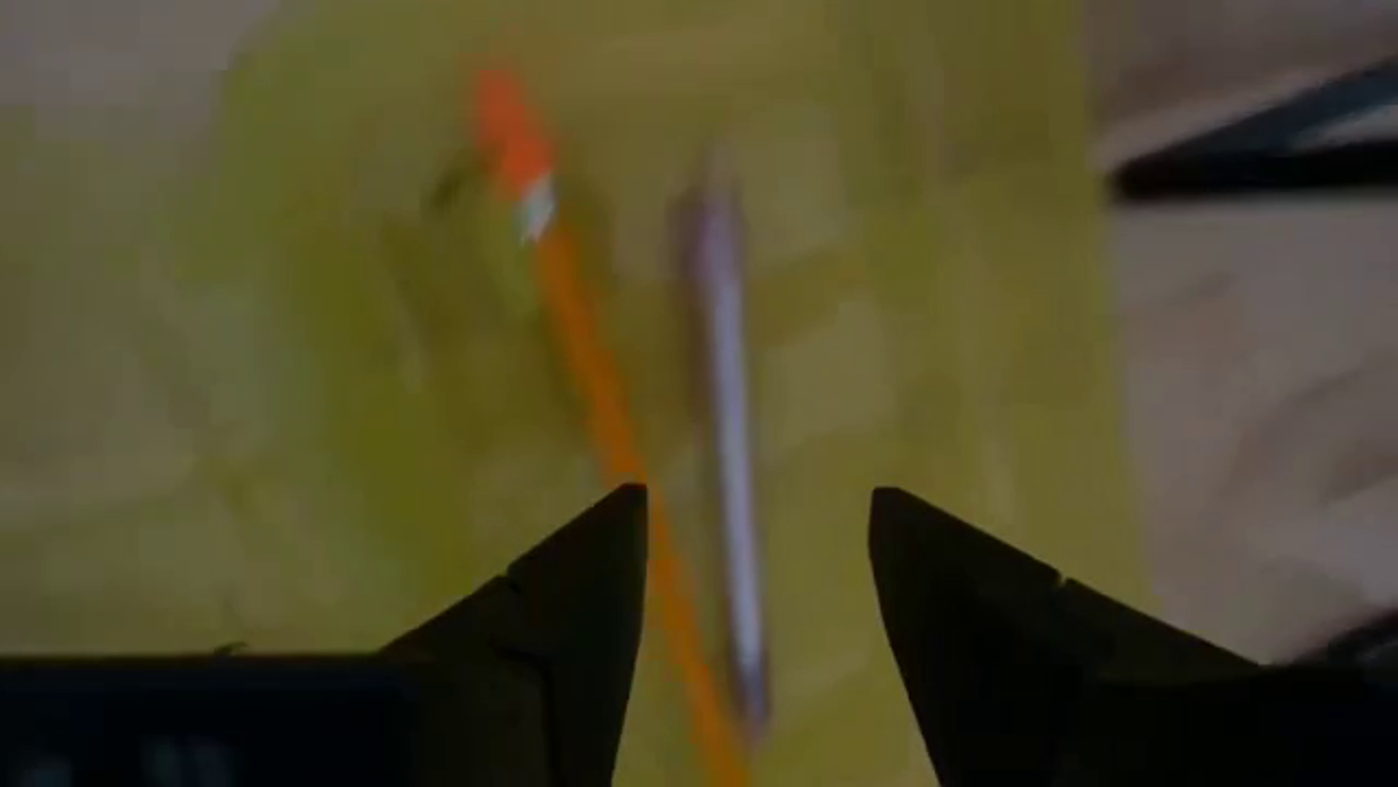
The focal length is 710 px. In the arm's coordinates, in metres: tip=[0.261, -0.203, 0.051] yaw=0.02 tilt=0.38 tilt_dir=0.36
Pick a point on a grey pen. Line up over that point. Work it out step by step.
Grey pen: at (721, 438)
Where the gripper would land: (657, 428)
Gap right in the picture ≈ 0.016 m
Gap up in the picture ≈ -0.003 m
Picture right, in the arm's axes = (cos(yaw), sin(yaw)) = (cos(0.02), sin(0.02)) = (1.000, 0.020)
Picture up, in the arm's axes = (-sin(yaw), cos(yaw)) = (-0.020, 1.000)
Move = gap right * picture right + gap up * picture up = 0.016 * (1.000, 0.020) + (-0.003) * (-0.020, 1.000) = (0.016, -0.003) m
Target = tip + move = (0.261, -0.203) + (0.016, -0.003) = (0.277, -0.206) m
Length of the move = sqrt(0.016^2 + (-0.003)^2) = 0.016 m
Already lined up (within 0.02 m)? 0.016 < 0.02, so yes
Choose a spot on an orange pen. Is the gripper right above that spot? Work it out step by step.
Orange pen: at (573, 329)
Where the gripper would land: (657, 428)
Gap right in the picture ≈ -0.019 m
Gap up in the picture ≈ 0.024 m
Picture right, in the arm's axes = (cos(yaw), sin(yaw)) = (cos(0.02), sin(0.02)) = (1.000, 0.020)
Picture up, in the arm's axes = (-sin(yaw), cos(yaw)) = (-0.020, 1.000)
Move = gap right * picture right + gap up * picture up = -0.019 * (1.000, 0.020) + 0.024 * (-0.020, 1.000) = (-0.019, 0.024) m
Target = tip + move = (0.261, -0.203) + (-0.019, 0.024) = (0.242, -0.179) m
Length of the move = sqrt((-0.019)^2 + 0.024^2) = 0.031 m
Lined up (within 0.02 m)? 0.031 >= 0.02, so no
